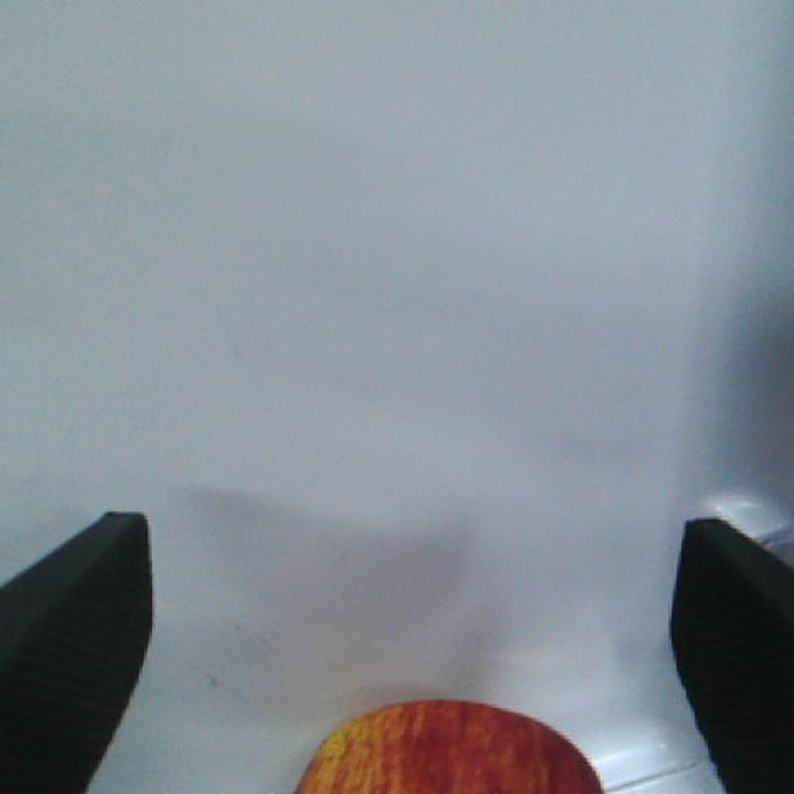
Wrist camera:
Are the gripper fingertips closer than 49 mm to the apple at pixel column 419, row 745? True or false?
False
